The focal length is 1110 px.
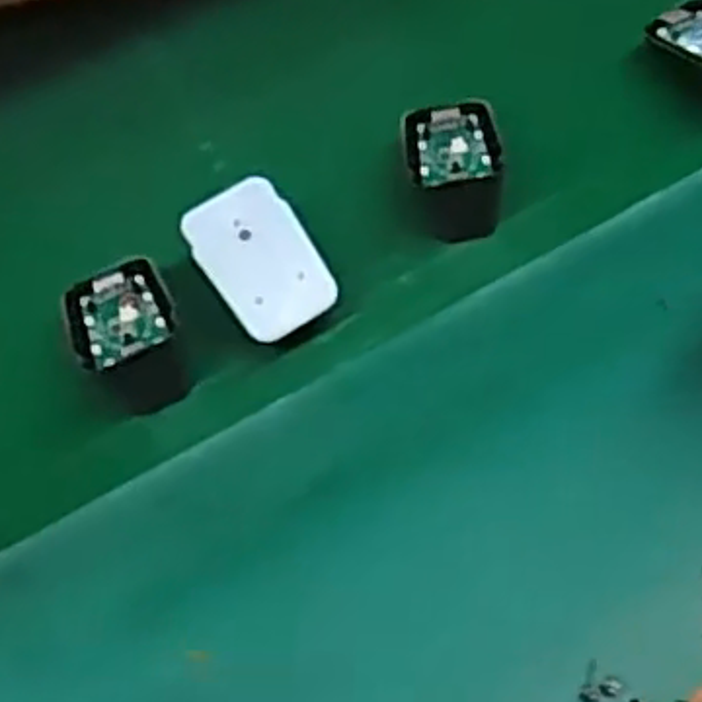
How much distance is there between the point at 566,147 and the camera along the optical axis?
1.745 ft

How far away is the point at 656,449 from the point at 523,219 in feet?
0.433

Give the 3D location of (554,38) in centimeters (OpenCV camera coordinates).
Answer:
(10.5, -16.2, 56.6)

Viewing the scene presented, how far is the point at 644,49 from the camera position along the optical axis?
0.545m

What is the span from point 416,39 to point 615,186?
0.471 feet

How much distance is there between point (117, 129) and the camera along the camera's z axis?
0.587m

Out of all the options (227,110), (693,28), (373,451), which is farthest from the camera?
(227,110)

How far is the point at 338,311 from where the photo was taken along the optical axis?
50.0cm

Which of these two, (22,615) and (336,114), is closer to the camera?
(22,615)

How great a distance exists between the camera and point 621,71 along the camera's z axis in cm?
54.6

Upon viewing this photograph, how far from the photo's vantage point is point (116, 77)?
1.965 ft

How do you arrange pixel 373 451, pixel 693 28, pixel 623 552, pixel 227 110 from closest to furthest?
pixel 623 552, pixel 373 451, pixel 693 28, pixel 227 110

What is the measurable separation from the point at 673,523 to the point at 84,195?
332 millimetres

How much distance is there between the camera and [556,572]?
1.423 feet

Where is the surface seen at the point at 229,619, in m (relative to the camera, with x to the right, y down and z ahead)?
(-0.047, 0.105, 0.445)

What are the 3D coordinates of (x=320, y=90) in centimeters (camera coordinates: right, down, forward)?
(-1.5, -13.3, 57.7)

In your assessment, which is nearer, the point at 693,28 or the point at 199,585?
the point at 199,585

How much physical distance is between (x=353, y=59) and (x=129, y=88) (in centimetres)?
11.7

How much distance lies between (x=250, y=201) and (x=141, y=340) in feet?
0.249

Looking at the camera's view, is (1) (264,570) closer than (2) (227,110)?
Yes

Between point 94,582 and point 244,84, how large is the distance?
0.269m

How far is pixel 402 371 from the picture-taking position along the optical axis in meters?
0.483

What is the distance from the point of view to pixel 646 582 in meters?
0.416
